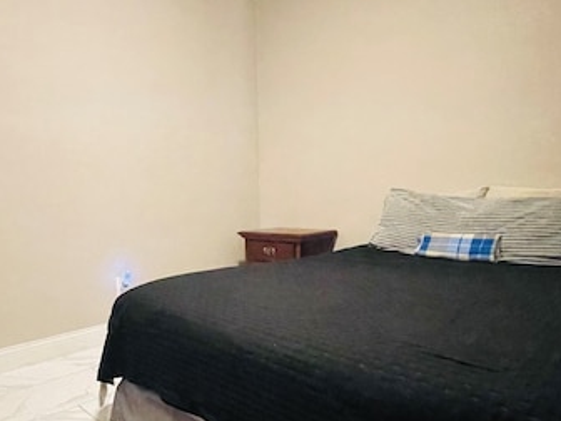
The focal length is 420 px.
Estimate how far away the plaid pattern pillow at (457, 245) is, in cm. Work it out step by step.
Edge pixels: (416, 246), (499, 248)
Physical span ≈ 38.8 cm
Span in the image = sqrt((499 - 416)^2 + (248 - 246)^2) = 83 px
Depth = focal length * physical span / span in the image = 420 * 38.8 / 83 = 196.3 cm
